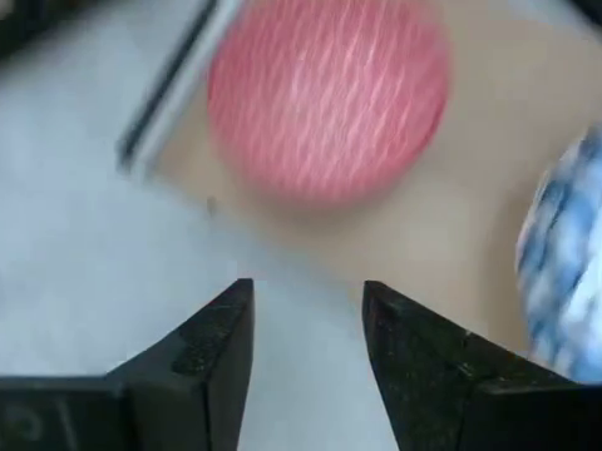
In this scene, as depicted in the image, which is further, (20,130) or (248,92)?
(20,130)

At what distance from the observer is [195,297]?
0.410m

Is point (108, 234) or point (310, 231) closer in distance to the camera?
point (310, 231)

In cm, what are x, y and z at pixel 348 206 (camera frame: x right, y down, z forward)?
(2.8, -1.2, 25.2)

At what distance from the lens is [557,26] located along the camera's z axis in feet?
0.826

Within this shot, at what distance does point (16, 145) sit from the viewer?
18.49 inches

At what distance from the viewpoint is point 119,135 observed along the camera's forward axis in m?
0.453

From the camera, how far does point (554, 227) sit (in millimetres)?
193

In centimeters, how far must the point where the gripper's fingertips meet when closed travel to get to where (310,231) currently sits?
14.3

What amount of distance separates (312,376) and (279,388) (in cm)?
3.5

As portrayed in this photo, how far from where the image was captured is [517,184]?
0.791 ft

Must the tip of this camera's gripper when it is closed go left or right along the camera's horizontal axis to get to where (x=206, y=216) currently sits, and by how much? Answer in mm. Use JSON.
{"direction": "left", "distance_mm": 102}

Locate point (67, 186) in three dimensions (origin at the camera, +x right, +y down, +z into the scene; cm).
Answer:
(-27.3, -4.6, 45.1)

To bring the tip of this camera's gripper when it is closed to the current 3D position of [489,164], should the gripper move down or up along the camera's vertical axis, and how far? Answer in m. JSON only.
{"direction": "up", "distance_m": 0.054}

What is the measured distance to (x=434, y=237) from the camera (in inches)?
9.56

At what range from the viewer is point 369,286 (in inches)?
4.09

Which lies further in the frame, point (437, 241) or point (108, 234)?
point (108, 234)

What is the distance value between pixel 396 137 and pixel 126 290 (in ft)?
1.109

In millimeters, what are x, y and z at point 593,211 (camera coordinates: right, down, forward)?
(130, -6, 192)

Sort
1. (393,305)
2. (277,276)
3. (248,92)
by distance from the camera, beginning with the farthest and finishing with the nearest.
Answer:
(277,276)
(248,92)
(393,305)

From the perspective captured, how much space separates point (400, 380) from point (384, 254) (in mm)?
165

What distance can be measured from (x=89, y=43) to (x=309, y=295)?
40.8cm

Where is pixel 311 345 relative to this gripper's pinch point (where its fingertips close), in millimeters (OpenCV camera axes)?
(8, 95, 279)

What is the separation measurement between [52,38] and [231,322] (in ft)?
1.883

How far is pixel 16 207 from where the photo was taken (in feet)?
1.492

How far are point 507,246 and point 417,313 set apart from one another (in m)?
0.178

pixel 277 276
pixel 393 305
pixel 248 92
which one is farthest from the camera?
pixel 277 276
